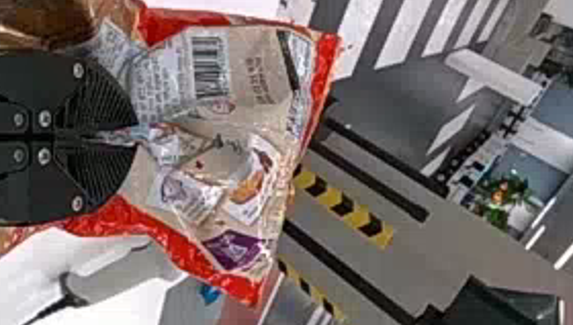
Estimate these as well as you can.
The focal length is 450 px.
The spot at (453, 113) and the spot at (371, 319): which one is nearer to the camera? spot at (371, 319)
By what amount is the spot at (381, 199) deeper than the spot at (537, 305)? Report lengths in m. 1.1
Please give distance of the spot at (455, 205) from the spot at (371, 319). Report lengths in m. 0.9
How far does the spot at (191, 289) lie from the point of view of this shot? Report lengths in m. 2.8
For this image, determine the depth of the spot at (455, 205). Report lengths in m. 2.9
What's the depth of the spot at (70, 283) in this frame? Report lengths in m. 0.5
Quick check: how far is the spot at (381, 199) from the spot at (453, 113)? Report lengths in m. 4.6
